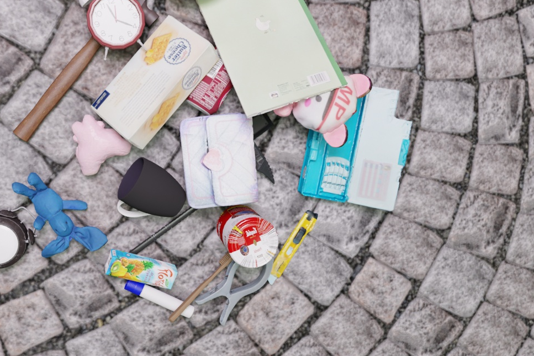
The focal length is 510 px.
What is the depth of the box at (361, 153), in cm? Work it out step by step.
Edge pixels: (372, 87), (351, 203)
Actual size: about 22.2 cm
Size in the image = sqrt((372 - 351)^2 + (203 - 87)^2) = 118 px
Depth = focal length * actual size / size in the image = 510 * 22.2 / 118 = 95.9 cm
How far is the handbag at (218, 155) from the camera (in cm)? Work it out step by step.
Edge pixels: (215, 114), (224, 206)
Actual size: about 16.0 cm
Size in the image = sqrt((224 - 215)^2 + (206 - 114)^2) = 92 px
Depth = focal length * actual size / size in the image = 510 * 16.0 / 92 = 88.7 cm
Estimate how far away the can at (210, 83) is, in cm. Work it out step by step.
Edge pixels: (222, 61), (188, 103)
Actual size: about 9.5 cm
Size in the image = sqrt((222 - 188)^2 + (103 - 61)^2) = 54 px
Depth = focal length * actual size / size in the image = 510 * 9.5 / 54 = 89.7 cm
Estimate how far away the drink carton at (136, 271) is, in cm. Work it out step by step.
Edge pixels: (107, 261), (175, 277)
Actual size: about 12.6 cm
Size in the image = sqrt((175 - 107)^2 + (277 - 261)^2) = 70 px
Depth = focal length * actual size / size in the image = 510 * 12.6 / 70 = 91.8 cm
